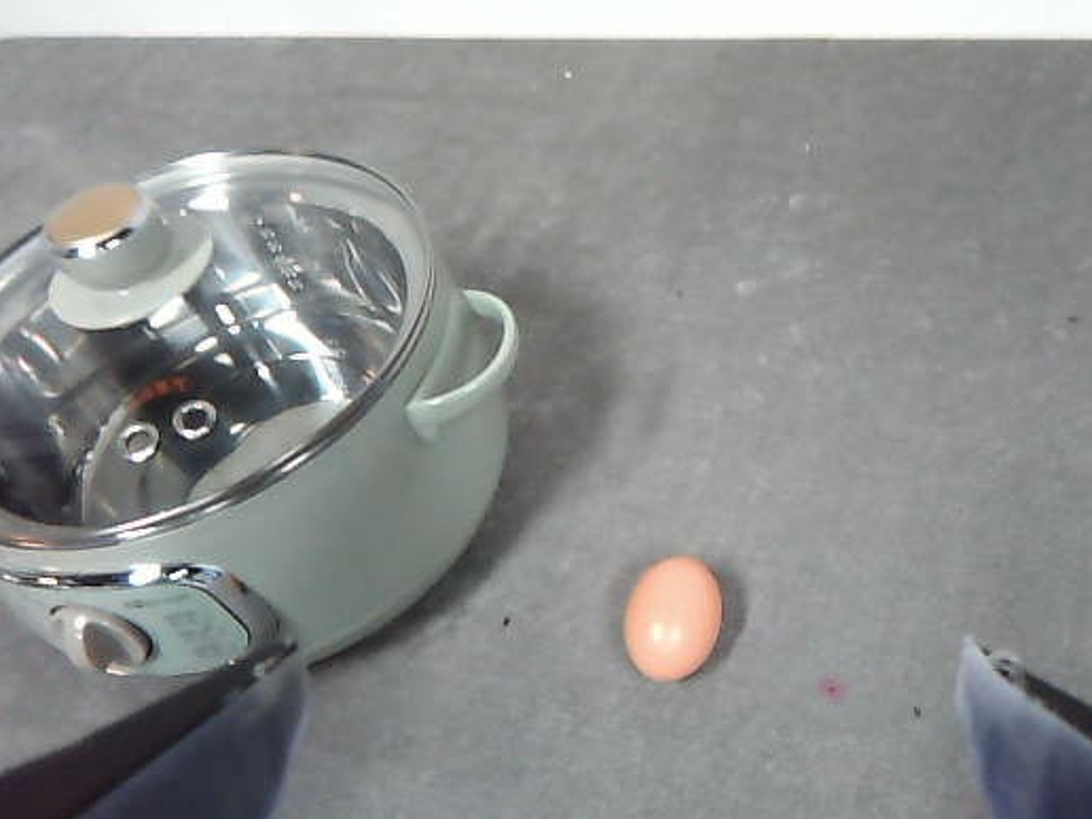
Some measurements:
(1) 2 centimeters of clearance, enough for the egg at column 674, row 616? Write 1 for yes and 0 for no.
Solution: 0
